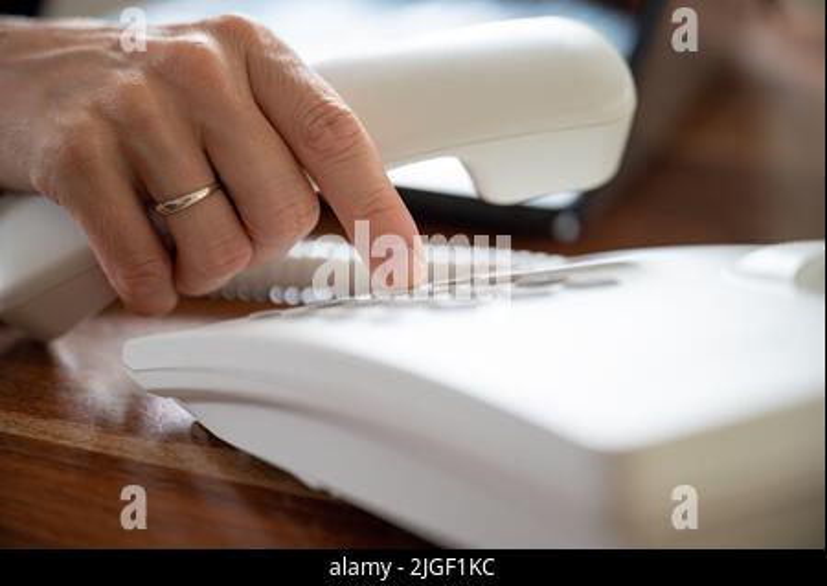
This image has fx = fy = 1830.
Please tell me the depth of the gold ring as seen from the camera. Measure in cm. A rough figure will do.
Roughly 50 centimetres

length the gold ring please
Measure in cm. A rough figure will do.
Roughly 2 centimetres

